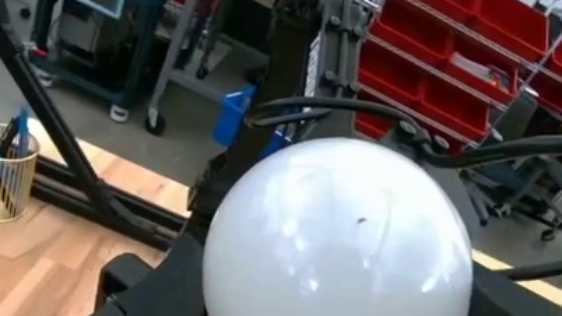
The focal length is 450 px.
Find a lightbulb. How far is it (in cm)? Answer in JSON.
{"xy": [340, 270], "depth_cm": 8.1}
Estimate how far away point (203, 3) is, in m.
2.451
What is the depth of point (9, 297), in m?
0.503
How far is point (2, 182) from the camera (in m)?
0.560
